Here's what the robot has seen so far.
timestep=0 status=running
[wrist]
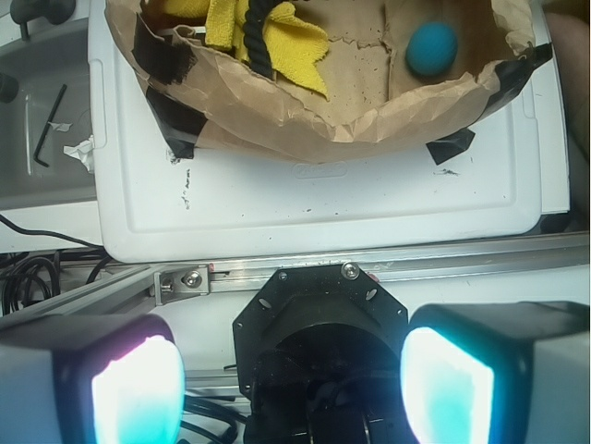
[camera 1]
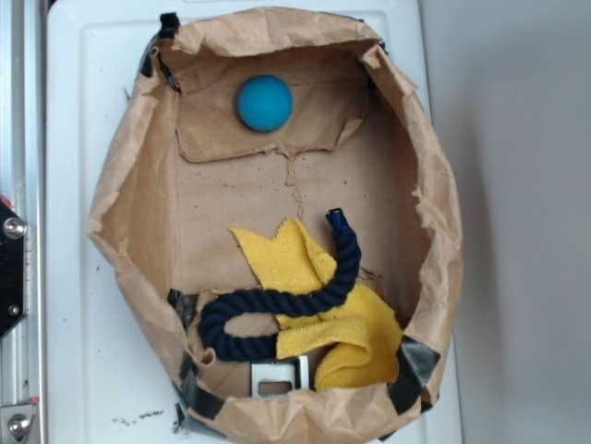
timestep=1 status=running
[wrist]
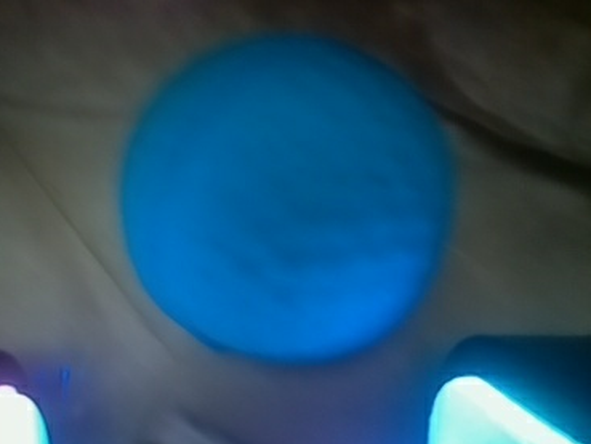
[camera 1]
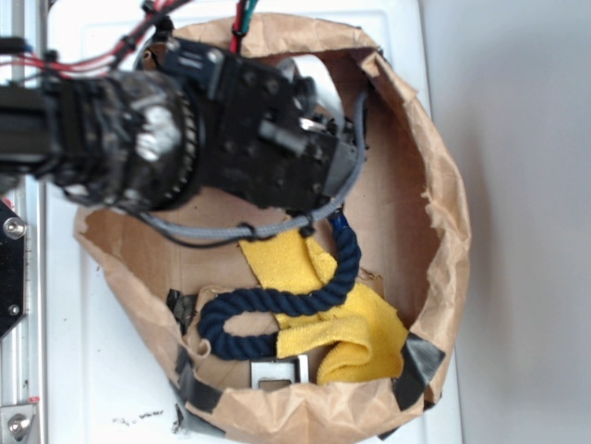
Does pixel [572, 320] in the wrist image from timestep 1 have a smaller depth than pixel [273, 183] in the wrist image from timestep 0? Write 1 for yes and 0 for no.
1

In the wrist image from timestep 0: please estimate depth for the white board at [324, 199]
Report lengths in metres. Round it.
0.28

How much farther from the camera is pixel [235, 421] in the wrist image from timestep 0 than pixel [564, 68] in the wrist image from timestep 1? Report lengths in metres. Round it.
0.18

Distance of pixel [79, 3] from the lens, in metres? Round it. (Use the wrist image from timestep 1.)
0.08

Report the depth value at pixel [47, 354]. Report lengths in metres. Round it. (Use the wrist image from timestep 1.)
0.08

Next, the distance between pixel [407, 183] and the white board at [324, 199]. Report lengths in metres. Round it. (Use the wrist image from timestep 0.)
0.08

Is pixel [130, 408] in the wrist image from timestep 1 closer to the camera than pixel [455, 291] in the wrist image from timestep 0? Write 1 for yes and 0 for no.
1

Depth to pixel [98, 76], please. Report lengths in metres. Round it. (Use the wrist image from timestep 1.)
0.08

